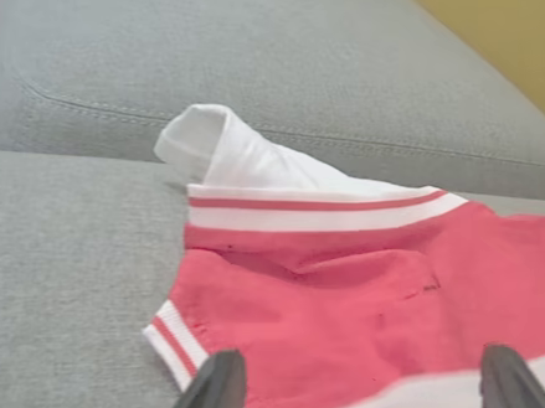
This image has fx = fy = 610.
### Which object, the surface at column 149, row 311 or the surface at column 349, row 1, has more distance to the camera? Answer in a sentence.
When the surface at column 149, row 311 and the surface at column 349, row 1 are compared by camera distance, the farther is the surface at column 349, row 1.

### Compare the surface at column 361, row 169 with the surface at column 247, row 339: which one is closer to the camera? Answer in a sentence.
Of the surface at column 361, row 169 and the surface at column 247, row 339, the lower depth value goes to the surface at column 247, row 339.

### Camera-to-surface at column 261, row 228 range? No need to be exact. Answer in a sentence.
Looking through the camera, the surface at column 261, row 228 is about 240 millimetres away.

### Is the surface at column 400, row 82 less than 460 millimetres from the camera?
No

